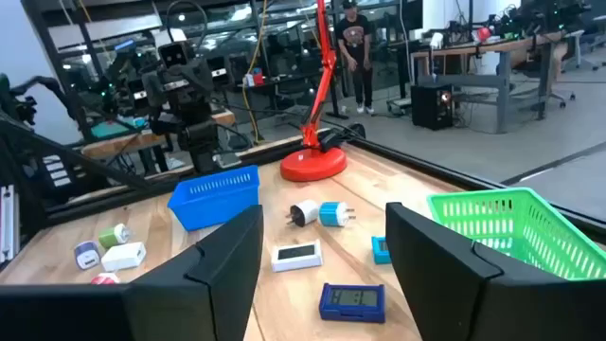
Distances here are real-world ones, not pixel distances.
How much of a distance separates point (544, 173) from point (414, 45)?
7.466ft

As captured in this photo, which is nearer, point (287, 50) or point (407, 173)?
point (407, 173)

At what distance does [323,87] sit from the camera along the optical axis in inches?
28.14

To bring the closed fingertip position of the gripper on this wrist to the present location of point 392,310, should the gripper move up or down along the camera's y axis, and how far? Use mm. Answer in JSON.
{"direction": "down", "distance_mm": 120}

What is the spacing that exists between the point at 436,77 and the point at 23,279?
3.79 metres

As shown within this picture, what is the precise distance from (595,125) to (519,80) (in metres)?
0.72

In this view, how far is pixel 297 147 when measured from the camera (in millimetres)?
816

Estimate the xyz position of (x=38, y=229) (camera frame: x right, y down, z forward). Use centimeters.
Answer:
(-54.8, 13.0, 63.5)

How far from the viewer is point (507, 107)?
9.367 ft

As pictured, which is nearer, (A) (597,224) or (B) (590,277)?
(B) (590,277)

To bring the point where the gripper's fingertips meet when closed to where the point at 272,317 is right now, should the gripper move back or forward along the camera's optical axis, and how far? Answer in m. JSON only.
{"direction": "forward", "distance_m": 0.205}

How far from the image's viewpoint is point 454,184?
50.2 centimetres

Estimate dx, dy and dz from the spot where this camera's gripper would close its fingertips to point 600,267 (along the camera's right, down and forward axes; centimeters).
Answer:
(23.1, 6.2, 13.7)

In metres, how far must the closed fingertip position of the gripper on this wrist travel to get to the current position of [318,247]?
0.29

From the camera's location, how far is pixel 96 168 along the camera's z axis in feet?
2.13

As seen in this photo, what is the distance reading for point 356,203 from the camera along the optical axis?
50.7 centimetres

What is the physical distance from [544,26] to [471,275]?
3709 mm

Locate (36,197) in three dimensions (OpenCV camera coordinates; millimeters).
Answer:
(-544, 62, 626)

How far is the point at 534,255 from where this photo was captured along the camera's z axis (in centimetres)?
32.1

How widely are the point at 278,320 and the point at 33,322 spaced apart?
12.01 inches

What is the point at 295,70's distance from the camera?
4.57 metres

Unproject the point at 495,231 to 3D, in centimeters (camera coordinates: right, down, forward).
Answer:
(22.7, 7.5, 35.7)

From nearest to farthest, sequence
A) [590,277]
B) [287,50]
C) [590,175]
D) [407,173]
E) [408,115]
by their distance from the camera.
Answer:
[590,277], [407,173], [590,175], [408,115], [287,50]

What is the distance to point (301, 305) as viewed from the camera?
0.32 m

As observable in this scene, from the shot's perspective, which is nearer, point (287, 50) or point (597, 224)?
point (597, 224)

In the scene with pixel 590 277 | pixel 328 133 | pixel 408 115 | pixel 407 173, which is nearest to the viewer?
pixel 590 277

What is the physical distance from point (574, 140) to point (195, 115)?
3018 mm
